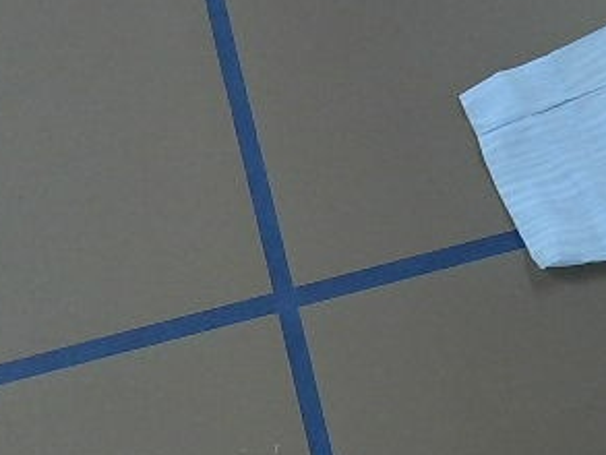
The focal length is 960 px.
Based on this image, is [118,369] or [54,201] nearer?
[118,369]

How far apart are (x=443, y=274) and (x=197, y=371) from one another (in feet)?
0.413

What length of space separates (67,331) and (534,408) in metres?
0.227

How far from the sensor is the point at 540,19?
1.596 ft

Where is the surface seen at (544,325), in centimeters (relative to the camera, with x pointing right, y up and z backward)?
(11.4, -4.6, -44.2)

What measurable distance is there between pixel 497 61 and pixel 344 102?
80mm

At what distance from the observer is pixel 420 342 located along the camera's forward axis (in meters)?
0.449

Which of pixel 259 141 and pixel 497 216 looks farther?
pixel 259 141

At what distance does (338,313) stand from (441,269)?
5.4 cm

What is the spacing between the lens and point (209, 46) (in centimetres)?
50.9

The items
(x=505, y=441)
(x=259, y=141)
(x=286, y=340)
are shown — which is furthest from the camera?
(x=259, y=141)

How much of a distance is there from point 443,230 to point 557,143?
0.233ft

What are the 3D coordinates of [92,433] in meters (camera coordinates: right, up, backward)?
(-0.099, -0.097, -0.460)

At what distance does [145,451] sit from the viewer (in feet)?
1.489

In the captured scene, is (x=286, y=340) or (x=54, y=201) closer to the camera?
(x=286, y=340)

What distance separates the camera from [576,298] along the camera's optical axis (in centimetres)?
44.3

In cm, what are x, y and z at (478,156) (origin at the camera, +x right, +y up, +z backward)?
(8.7, 3.5, -47.1)

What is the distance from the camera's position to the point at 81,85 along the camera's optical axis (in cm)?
51.3

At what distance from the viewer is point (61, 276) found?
485mm

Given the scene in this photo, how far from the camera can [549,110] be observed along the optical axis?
0.472 meters

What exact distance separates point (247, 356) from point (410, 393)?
8.0 cm

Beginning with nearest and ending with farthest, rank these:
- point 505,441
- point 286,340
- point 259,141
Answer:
point 505,441 < point 286,340 < point 259,141

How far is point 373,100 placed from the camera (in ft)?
1.600
